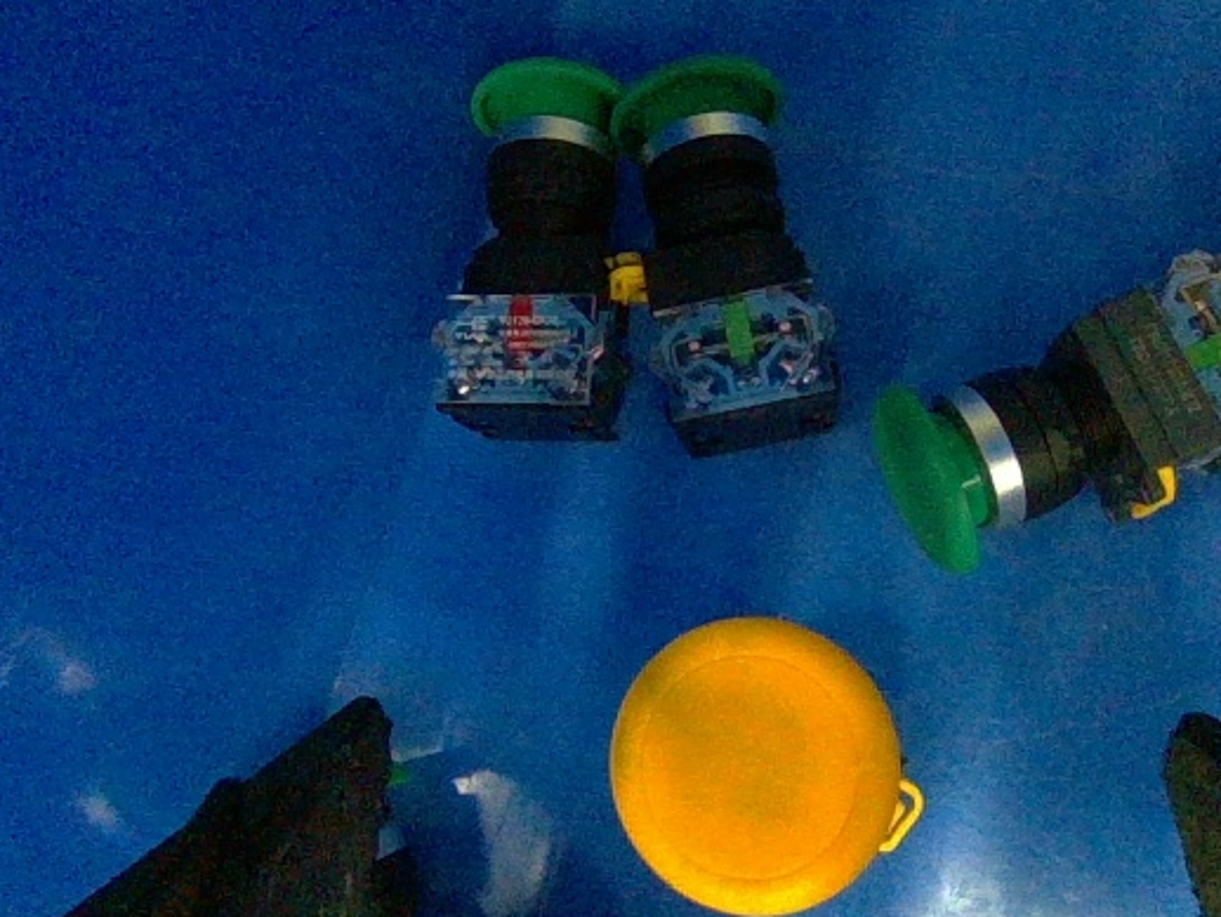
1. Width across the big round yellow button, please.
3.8 centimeters.
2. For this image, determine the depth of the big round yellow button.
12.2 centimeters.
